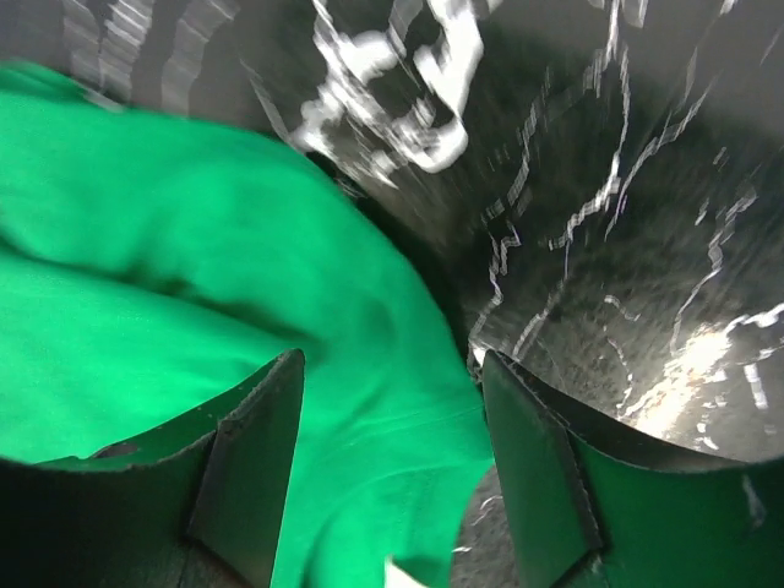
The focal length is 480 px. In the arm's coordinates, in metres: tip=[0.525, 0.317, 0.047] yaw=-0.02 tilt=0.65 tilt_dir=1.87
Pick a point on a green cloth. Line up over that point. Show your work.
Green cloth: at (175, 250)
Going straight down, the gripper lands at: (410, 331)
Error right in the image ≈ -0.095 m
Error up in the image ≈ 0.028 m
Image right, in the arm's axes = (cos(yaw), sin(yaw)) = (cos(-0.02), sin(-0.02)) = (1.000, -0.020)
Image up, in the arm's axes = (-sin(yaw), cos(yaw)) = (0.020, 1.000)
Move = error right * image right + error up * image up = -0.095 * (1.000, -0.020) + 0.028 * (0.020, 1.000) = (-0.094, 0.030) m
New position = tip + move = (0.525, 0.317) + (-0.094, 0.030) = (0.431, 0.347) m
Distance to move = sqrt((-0.094)^2 + 0.030^2) = 0.099 m
Lined up already (within 0.02 m)? 0.099 >= 0.02, so no
